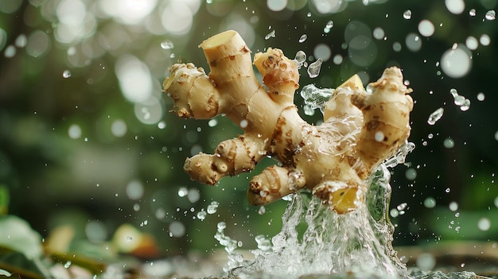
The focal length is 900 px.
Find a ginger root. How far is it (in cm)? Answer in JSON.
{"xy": [282, 125], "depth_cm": 49.6}
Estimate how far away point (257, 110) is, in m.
0.496
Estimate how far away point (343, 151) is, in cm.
49.0
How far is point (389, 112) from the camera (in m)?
0.471
